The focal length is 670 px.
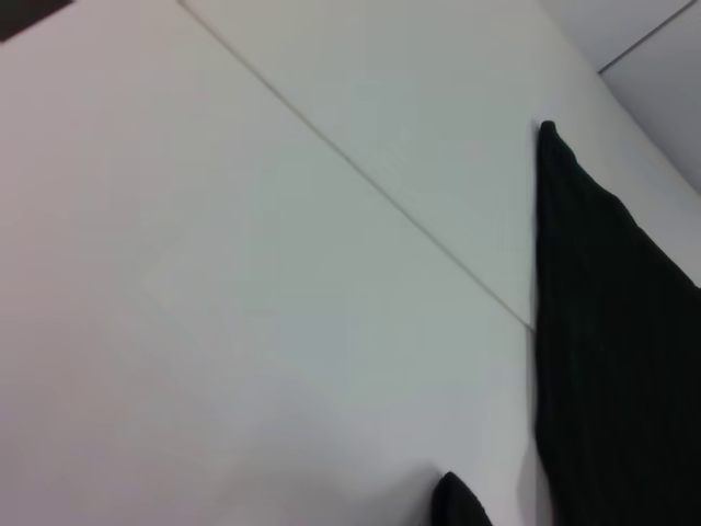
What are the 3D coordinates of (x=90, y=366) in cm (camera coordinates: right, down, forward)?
(-7.2, 2.8, 19.3)

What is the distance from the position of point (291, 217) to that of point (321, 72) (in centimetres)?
12.1

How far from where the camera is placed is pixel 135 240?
226 mm

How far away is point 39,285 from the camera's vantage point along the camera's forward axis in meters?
0.195

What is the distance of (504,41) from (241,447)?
0.546 m

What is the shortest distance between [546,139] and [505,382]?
28.9 centimetres

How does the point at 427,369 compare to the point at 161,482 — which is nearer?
the point at 161,482

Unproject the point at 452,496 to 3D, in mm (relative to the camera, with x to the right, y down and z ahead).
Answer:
(43, 89, 260)

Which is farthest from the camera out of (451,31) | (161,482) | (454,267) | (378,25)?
(451,31)

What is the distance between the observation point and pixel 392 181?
0.367 metres

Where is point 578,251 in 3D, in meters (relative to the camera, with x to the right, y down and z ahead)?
(0.172, -0.012, 0.490)

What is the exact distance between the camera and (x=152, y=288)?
8.70 inches

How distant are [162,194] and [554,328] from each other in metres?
0.258

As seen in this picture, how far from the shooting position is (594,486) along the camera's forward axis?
34.1cm

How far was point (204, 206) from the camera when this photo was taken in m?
0.257

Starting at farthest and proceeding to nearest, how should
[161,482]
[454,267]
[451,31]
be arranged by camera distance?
1. [451,31]
2. [454,267]
3. [161,482]

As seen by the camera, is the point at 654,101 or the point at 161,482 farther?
the point at 654,101

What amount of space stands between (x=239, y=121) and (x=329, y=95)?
0.082m

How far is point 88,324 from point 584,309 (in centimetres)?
34.3

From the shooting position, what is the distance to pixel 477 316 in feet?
1.172

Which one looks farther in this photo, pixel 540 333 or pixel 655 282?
pixel 655 282

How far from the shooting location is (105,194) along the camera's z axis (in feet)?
0.748

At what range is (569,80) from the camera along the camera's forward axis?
739mm
